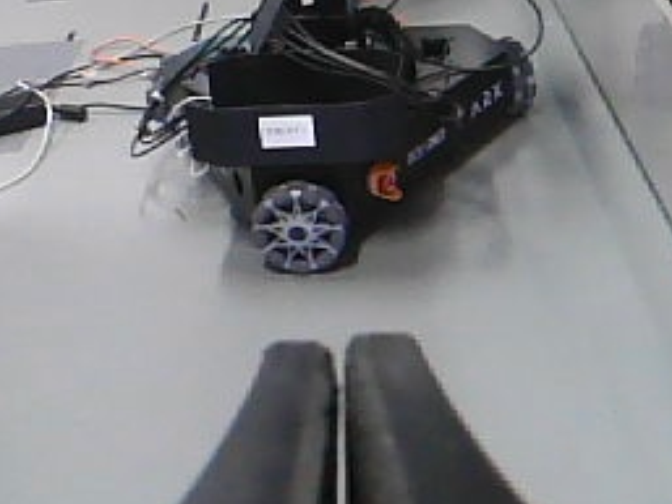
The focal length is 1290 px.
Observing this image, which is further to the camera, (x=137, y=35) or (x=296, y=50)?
(x=137, y=35)

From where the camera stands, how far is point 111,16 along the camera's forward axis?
3.12m

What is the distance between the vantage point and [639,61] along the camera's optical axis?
75.64 inches

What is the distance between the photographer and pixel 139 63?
9.200ft

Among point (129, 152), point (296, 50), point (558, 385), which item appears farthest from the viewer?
point (129, 152)

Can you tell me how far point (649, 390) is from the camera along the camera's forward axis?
5.359 feet

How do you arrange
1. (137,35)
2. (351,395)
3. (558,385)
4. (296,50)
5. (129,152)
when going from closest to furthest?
(351,395)
(558,385)
(296,50)
(129,152)
(137,35)

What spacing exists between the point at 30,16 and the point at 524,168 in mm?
1542

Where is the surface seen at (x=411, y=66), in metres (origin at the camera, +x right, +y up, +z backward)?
(0.128, 0.311, -2.154)

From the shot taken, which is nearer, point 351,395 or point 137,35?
point 351,395

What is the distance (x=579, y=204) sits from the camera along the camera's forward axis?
2.06 meters

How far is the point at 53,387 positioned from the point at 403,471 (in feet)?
5.70

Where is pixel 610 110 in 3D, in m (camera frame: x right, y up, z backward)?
(0.487, 0.249, -2.275)

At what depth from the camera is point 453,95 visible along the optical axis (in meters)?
2.12

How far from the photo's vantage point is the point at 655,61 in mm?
1808

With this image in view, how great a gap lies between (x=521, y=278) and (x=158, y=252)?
0.58 m

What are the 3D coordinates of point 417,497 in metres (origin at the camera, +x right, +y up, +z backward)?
(0.005, -0.016, -0.089)

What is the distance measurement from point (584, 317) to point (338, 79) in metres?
0.52

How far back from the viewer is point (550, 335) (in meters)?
1.76

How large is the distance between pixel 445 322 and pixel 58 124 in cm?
108.7

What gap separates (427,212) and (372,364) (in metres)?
1.98

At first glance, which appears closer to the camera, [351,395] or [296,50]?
[351,395]

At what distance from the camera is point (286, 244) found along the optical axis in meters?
1.96
